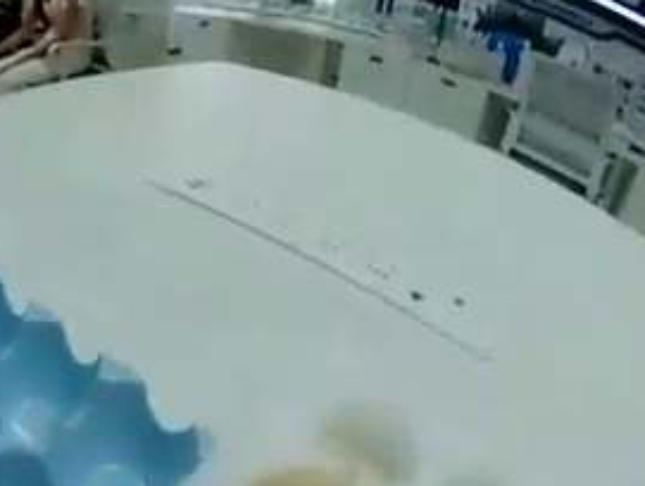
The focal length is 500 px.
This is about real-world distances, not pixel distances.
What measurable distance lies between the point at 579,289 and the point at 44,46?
2.217 meters

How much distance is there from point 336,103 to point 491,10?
4.950 meters

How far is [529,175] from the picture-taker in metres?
0.798

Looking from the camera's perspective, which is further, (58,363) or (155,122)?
(155,122)

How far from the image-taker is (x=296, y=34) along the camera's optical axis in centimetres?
336.9

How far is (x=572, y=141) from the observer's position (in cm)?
208.4

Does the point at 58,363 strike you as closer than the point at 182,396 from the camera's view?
Yes

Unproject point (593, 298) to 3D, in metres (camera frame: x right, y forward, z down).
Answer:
(0.263, 0.430, 0.033)

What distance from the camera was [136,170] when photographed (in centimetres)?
42.4

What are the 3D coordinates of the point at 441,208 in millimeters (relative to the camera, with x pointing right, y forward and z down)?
(122, 503, -39)

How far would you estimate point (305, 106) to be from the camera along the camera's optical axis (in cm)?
79.3

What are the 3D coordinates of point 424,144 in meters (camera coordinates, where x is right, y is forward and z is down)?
(0.160, 0.748, -0.154)

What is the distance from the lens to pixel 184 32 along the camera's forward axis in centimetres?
304.4

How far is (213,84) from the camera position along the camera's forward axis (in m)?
0.823

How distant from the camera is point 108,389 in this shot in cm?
16.3

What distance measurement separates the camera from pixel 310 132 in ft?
2.109

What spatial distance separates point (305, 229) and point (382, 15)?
22.829 ft

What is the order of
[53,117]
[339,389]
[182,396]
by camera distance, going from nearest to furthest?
[182,396], [339,389], [53,117]

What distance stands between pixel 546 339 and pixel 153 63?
383.9 cm

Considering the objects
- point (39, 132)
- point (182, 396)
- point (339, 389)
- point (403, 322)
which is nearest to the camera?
point (182, 396)

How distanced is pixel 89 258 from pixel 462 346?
0.778 feet

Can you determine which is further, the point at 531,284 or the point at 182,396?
the point at 531,284

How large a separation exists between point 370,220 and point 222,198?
0.404ft
